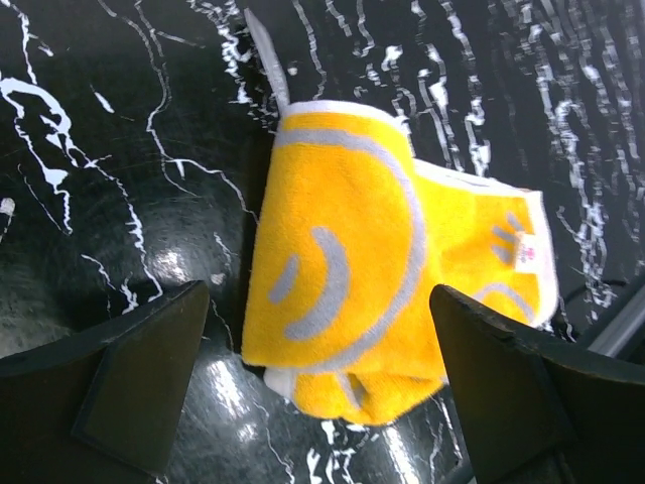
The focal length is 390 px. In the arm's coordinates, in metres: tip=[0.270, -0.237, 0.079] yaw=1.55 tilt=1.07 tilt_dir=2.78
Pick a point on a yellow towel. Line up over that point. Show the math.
Yellow towel: pixel (368, 226)
Going straight down, the gripper lands at: (275, 295)
Error right in the picture ≈ 0.035 m
Error up in the picture ≈ 0.032 m
Picture right, in the arm's axes = (cos(yaw), sin(yaw)) = (cos(1.55), sin(1.55)) = (0.021, 1.000)
Picture up, in the arm's axes = (-sin(yaw), cos(yaw)) = (-1.000, 0.021)
Move = error right × picture right + error up × picture up = 0.035 × (0.021, 1.000) + 0.032 × (-1.000, 0.021) = (-0.031, 0.036) m
New position = tip + move = (0.270, -0.237) + (-0.031, 0.036) = (0.239, -0.201) m
Distance to move = √((-0.031)² + 0.036²) = 0.048 m
Lined up before moving (within 0.02 m)? 0.048 ≥ 0.02, so no
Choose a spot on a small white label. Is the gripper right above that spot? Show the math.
Small white label: pixel (527, 247)
Going straight down, the gripper lands at: (275, 295)
Error right in the picture ≈ 0.217 m
Error up in the picture ≈ 0.038 m
Picture right, in the arm's axes = (cos(yaw), sin(yaw)) = (cos(1.55), sin(1.55)) = (0.021, 1.000)
Picture up, in the arm's axes = (-sin(yaw), cos(yaw)) = (-1.000, 0.021)
Move = error right × picture right + error up × picture up = 0.217 × (0.021, 1.000) + 0.038 × (-1.000, 0.021) = (-0.033, 0.218) m
New position = tip + move = (0.270, -0.237) + (-0.033, 0.218) = (0.237, -0.019) m
Distance to move = √((-0.033)² + 0.218²) = 0.220 m
Lined up (within 0.02 m)? 0.220 ≥ 0.02, so no
